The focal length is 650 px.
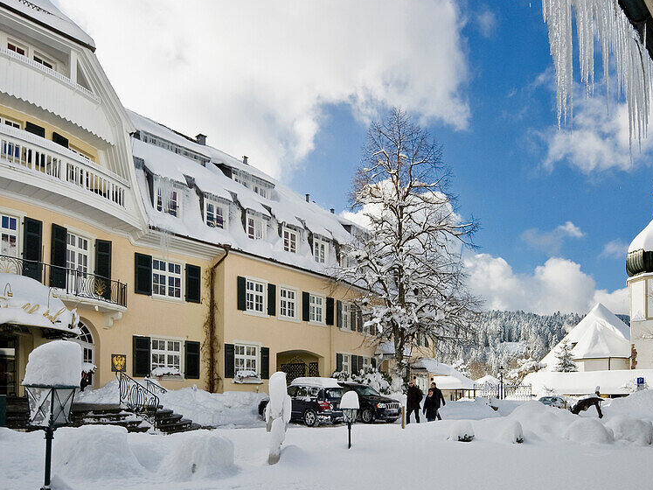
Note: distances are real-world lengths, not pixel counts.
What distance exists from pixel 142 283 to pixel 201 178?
236 inches

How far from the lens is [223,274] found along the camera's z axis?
85.7 ft

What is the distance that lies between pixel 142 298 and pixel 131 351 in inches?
77.9

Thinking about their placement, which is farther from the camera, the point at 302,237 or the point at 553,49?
the point at 302,237

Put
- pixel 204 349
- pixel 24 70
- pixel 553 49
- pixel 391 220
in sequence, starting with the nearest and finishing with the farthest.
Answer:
pixel 553 49 < pixel 24 70 < pixel 204 349 < pixel 391 220

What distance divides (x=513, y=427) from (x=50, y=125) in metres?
16.7

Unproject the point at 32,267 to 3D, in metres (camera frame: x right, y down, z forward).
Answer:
(-8.71, 0.67, 19.20)

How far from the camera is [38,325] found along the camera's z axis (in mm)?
17531

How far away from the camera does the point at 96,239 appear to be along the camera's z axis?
2202 cm

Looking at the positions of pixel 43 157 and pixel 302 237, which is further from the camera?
pixel 302 237

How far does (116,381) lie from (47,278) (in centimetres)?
408

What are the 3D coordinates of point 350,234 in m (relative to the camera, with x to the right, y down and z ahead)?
(1.38, -0.56, 36.71)

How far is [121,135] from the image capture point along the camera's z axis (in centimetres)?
2299

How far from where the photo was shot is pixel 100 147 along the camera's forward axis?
75.4 feet

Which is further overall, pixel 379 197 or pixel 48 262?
pixel 379 197

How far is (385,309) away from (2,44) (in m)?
17.5

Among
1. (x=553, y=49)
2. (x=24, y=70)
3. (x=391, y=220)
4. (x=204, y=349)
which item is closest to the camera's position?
(x=553, y=49)

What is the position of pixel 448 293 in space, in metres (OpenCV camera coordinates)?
(5.49, 2.20, 29.29)

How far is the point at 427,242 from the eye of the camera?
29527 millimetres

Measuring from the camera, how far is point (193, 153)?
3120 centimetres

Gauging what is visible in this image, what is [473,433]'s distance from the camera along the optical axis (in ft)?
47.3

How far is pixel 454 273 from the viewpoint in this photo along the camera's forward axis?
96.5 ft

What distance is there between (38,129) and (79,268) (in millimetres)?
4625
